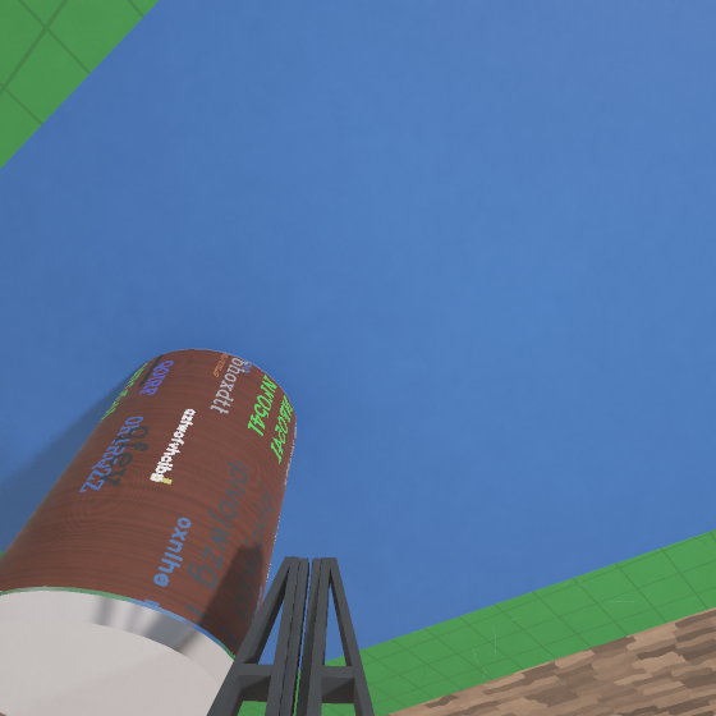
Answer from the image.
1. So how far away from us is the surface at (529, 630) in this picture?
Roughly 303 mm from the viewpoint.
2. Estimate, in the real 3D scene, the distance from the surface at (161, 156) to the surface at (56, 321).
Around 83 mm, point to point.
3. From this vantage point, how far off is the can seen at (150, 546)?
Maybe 121 mm.
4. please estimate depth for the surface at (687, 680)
It's 1513 mm away.
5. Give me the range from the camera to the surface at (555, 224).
The camera is 167 mm from the surface at (555, 224).
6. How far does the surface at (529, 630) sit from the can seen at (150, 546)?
They're about 270 mm apart.
